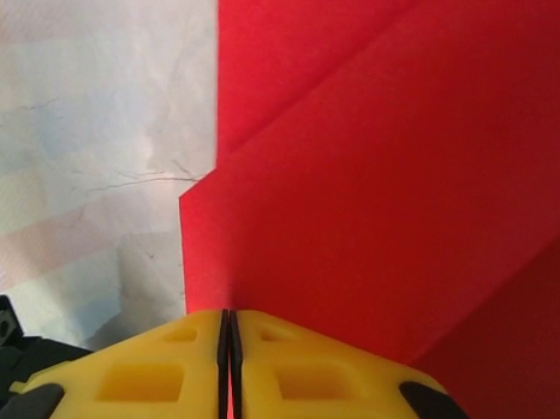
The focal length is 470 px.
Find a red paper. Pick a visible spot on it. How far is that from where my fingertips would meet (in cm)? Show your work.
Where the fingertips would meet: at (229, 333), depth: about 9.3 cm
Red paper: at (373, 216), depth: about 7.0 cm
Forward = object depth - fingertip depth = 7.0 - 9.3 = -2.3 cm
Right of the fingertips: about 2.1 cm
Down from the fingertips: about -2.6 cm
Distance = sqrt(forward^2 + right^2 + down^2) = sqrt((-2.3)^2 + 2.1^2 + (-2.6)^2) = 4.1 cm
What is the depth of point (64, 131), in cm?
16.2
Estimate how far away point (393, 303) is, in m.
0.071
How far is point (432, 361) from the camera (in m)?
0.070
